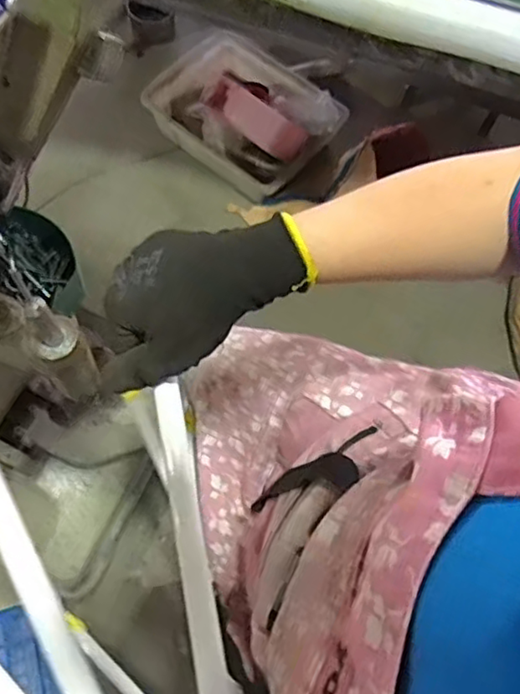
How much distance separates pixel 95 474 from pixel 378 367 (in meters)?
0.816

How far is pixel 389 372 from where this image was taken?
62.4cm

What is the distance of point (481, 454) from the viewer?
0.222m

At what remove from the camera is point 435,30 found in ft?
2.548

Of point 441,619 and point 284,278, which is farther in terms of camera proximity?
point 284,278

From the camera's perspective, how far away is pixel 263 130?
1564 mm

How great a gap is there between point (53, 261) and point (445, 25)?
571mm

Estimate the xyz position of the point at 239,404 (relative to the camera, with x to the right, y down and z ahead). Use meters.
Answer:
(-0.023, 0.061, 0.707)

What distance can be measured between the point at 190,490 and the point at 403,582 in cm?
18.8

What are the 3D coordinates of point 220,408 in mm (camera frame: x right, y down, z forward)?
(-47, 69, 742)

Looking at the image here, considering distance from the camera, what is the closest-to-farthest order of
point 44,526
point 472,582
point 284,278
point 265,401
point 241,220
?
point 472,582 < point 284,278 < point 265,401 < point 44,526 < point 241,220

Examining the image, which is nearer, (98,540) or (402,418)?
(402,418)

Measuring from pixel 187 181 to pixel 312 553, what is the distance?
144.9cm

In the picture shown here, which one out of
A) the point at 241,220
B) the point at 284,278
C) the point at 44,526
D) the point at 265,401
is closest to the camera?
the point at 284,278

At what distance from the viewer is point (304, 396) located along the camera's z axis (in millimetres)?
625

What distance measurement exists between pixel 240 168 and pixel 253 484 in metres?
1.063

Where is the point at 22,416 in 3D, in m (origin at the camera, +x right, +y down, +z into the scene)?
(-0.442, 0.124, 1.175)

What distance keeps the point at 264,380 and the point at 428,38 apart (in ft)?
1.657

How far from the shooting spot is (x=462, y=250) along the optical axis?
360mm

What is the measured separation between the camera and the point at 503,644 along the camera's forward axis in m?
0.190

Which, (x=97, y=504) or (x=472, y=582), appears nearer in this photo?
(x=472, y=582)

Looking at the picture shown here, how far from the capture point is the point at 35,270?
0.639m

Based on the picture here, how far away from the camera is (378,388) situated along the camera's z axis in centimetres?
60.4
